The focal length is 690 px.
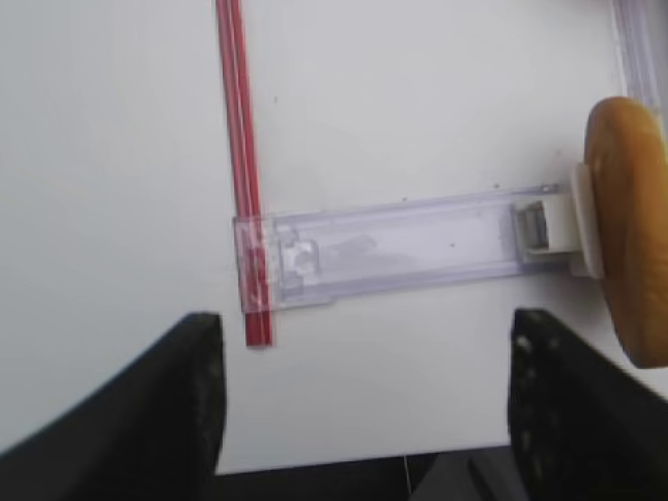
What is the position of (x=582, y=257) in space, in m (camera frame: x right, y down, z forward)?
(0.088, 0.003, 0.244)

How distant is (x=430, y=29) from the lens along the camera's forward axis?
0.938ft

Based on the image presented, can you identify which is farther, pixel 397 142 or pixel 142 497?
pixel 397 142

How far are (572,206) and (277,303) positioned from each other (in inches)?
4.80

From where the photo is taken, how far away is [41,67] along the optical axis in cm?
29.4

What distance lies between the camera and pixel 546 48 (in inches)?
11.15

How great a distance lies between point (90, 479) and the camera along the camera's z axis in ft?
0.237

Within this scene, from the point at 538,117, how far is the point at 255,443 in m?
0.175

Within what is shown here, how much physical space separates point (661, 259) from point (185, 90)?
0.644ft

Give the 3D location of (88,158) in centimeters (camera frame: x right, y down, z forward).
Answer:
(-10.2, -3.9, 29.2)

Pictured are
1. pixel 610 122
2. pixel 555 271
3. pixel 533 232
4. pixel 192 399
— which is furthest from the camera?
pixel 555 271

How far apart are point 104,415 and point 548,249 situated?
7.34 inches

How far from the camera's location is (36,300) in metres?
0.292

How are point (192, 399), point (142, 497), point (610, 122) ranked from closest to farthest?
point (142, 497) < point (192, 399) < point (610, 122)

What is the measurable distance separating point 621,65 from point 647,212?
119 millimetres

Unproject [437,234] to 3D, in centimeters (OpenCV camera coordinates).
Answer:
(4.3, -0.6, 28.4)

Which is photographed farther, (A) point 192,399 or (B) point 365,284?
(B) point 365,284

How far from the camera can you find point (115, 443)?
0.260ft

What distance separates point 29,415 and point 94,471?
0.243 m

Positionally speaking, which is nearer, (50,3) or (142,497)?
(142,497)

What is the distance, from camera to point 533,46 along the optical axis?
284 millimetres

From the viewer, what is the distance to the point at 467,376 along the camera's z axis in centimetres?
28.2

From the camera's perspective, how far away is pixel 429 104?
285mm
